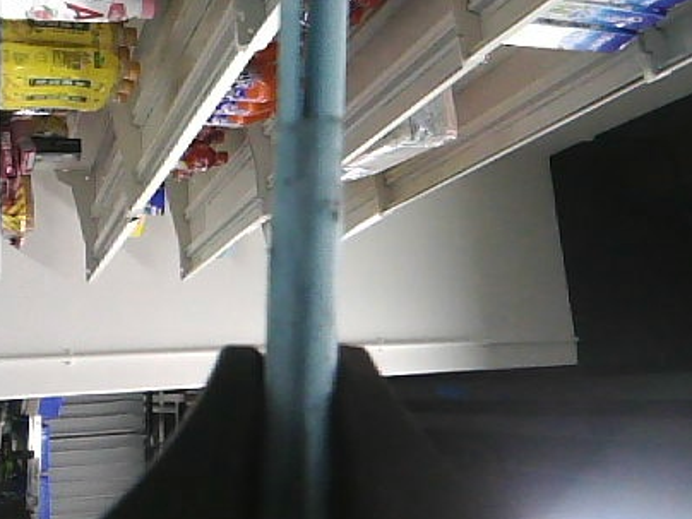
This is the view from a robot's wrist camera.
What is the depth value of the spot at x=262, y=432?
~99 mm.

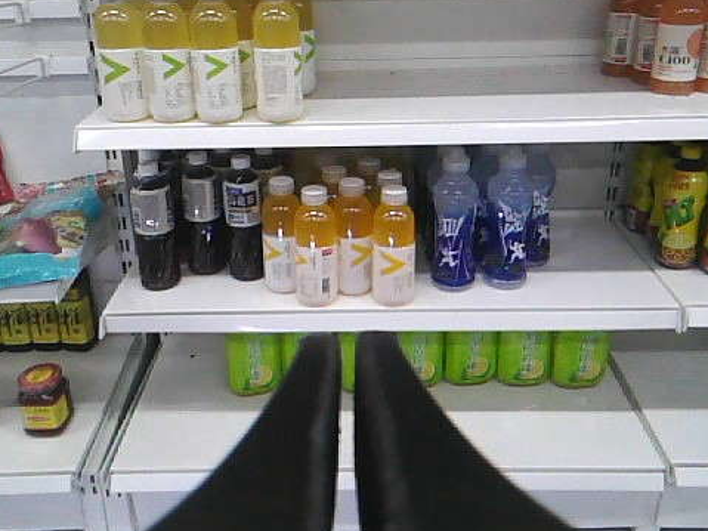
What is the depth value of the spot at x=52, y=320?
~1385 mm.

